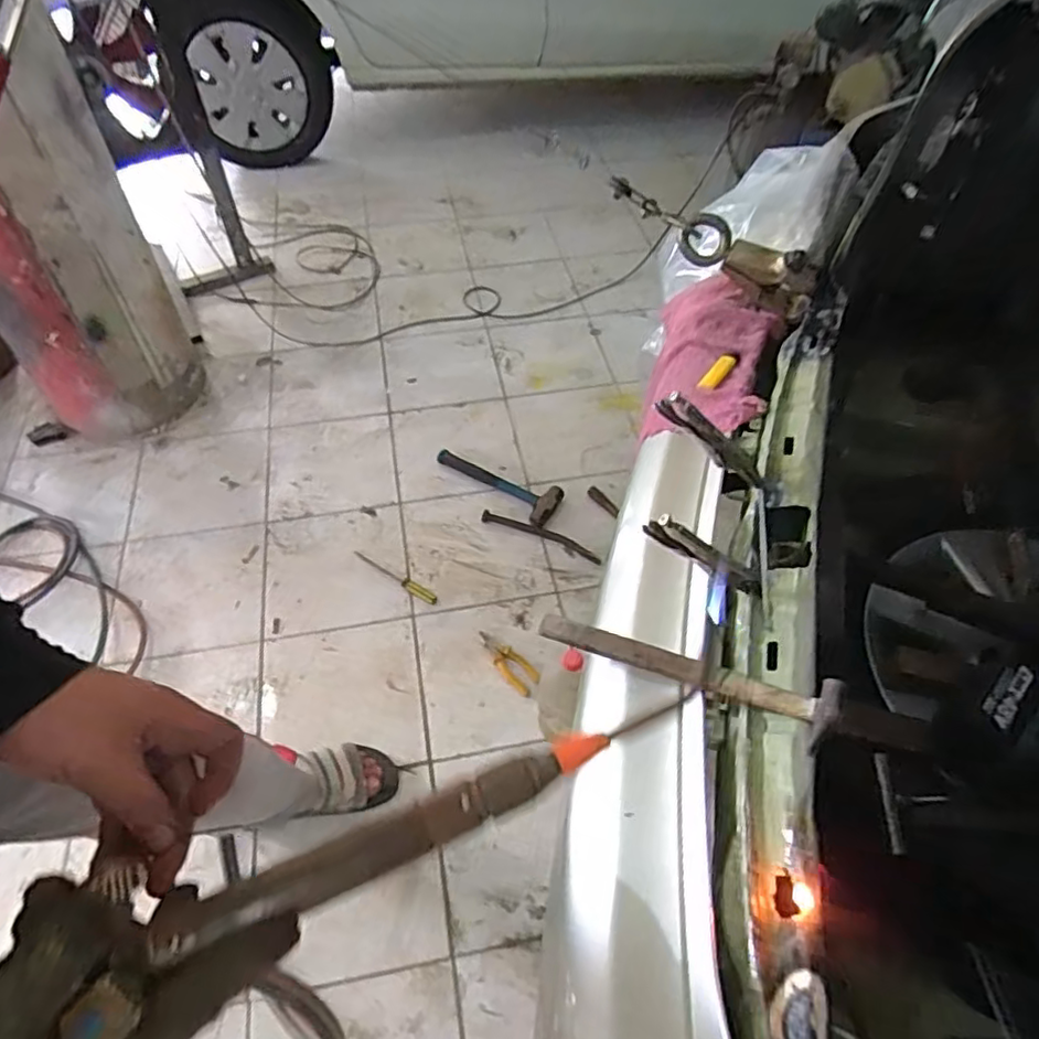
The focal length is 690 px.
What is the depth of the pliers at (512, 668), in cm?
133.9
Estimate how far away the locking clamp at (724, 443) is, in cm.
73.1
